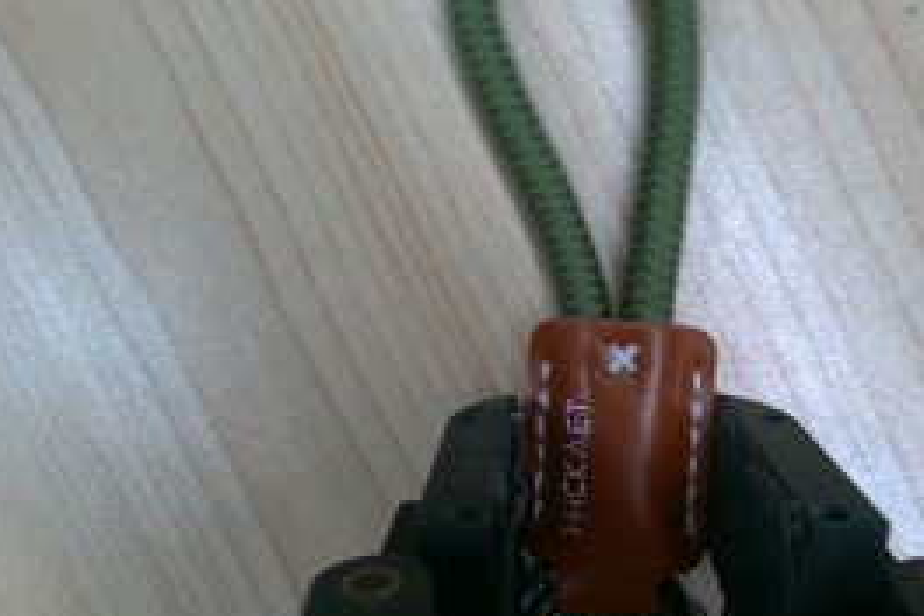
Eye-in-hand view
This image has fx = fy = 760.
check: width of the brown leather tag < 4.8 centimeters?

Yes

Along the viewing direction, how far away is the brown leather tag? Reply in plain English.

Close to 8.3 centimeters.

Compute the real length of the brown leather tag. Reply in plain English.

Approximately 3.2 centimeters.

